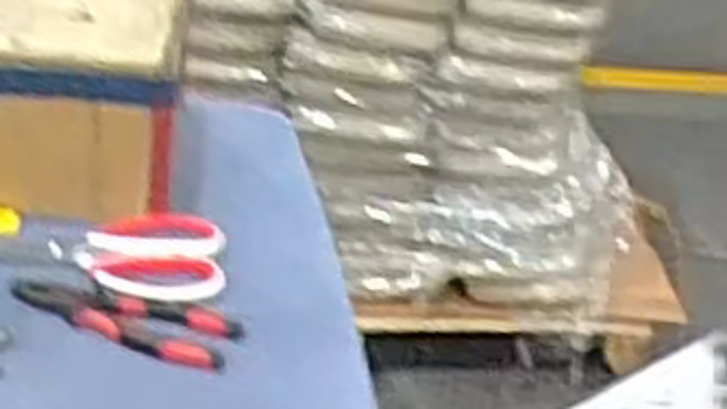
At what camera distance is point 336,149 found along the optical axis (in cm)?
206.7

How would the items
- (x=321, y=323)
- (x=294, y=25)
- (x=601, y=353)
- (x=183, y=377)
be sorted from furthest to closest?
(x=601, y=353)
(x=294, y=25)
(x=321, y=323)
(x=183, y=377)

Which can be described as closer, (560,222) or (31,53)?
(31,53)

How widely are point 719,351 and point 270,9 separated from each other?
165.8 centimetres

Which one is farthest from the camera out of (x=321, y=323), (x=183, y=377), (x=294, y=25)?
(x=294, y=25)

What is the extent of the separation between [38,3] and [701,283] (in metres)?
1.675

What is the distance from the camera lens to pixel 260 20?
1970mm

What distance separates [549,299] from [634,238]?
34.9cm

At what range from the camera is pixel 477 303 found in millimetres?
2234

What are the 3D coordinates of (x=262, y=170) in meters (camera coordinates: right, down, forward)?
(-0.084, -0.028, 1.168)

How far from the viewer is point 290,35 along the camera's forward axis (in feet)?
6.510

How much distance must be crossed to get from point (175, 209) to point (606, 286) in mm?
1279

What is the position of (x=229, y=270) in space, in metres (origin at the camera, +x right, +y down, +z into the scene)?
(-0.096, 0.048, 1.014)

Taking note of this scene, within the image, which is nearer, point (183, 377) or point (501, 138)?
point (183, 377)

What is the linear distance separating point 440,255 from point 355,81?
1.092ft

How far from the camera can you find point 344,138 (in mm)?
2057

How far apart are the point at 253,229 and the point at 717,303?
159.2cm

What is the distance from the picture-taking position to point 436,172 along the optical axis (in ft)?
6.848

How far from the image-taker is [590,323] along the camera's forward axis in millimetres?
2240

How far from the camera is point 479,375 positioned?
2.262 meters

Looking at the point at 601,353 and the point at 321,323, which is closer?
the point at 321,323

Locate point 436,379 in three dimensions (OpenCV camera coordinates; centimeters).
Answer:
(11.7, 28.1, 224.5)

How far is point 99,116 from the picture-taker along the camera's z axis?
1026mm
